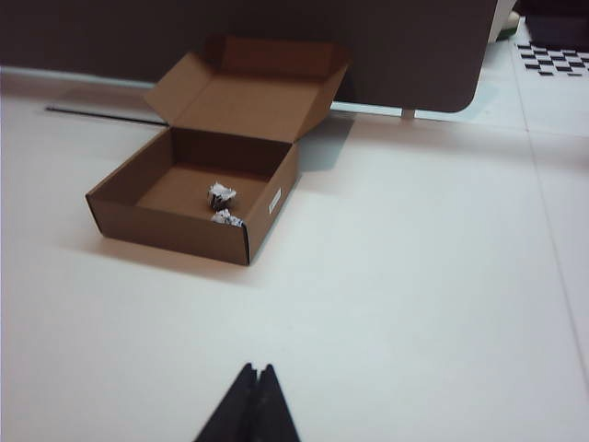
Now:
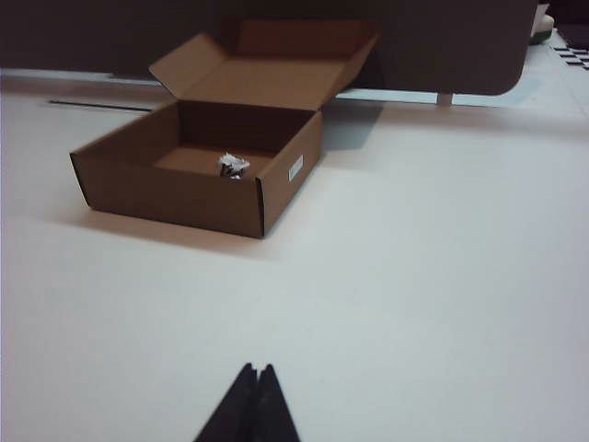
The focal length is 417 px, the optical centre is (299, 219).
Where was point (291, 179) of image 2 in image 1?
[271, 210]
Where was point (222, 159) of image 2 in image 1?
[212, 190]
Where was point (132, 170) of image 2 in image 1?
[139, 211]
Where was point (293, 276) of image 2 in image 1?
[272, 301]
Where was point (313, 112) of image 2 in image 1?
[290, 145]
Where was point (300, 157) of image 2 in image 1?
[278, 190]
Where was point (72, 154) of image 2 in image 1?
[87, 195]
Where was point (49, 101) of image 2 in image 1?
[46, 108]
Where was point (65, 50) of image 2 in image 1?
[56, 53]
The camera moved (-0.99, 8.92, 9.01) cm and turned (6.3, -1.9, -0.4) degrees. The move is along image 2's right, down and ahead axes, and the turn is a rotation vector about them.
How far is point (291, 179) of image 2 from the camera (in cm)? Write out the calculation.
Match in image 1: (271, 210)
Lens distortion: small
With the camera's turn undone = (271, 210) rotated by (-6.3, 1.9, 0.4) degrees = (285, 256)
Shift in y = 256 - 179 = 77 px
Pixels from centre = 256 - 219 = 37 px
Depth = (focal length · move down - pixels from centre · move ahead) / shift = (417 · 8.92 - 37 · 9.01) / 77 = (3719.64 - 333.37) / 77 = 3386.27 / 77 = 44.0 cm
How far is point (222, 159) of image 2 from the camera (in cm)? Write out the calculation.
Match in image 1: (212, 190)
Lens distortion: small
With the camera's turn undone = (212, 190) rotated by (-6.3, 1.9, 0.4) degrees = (227, 235)
Shift in y = 235 - 159 = 76 px
Pixels from centre = 235 - 219 = 16 px
Depth = (focal length · move down - pixels from centre · move ahead) / shift = (417 · 8.92 - 16 · 9.01) / 76 = (3719.64 - 144.16) / 76 = 3575.48 / 76 = 47.0 cm
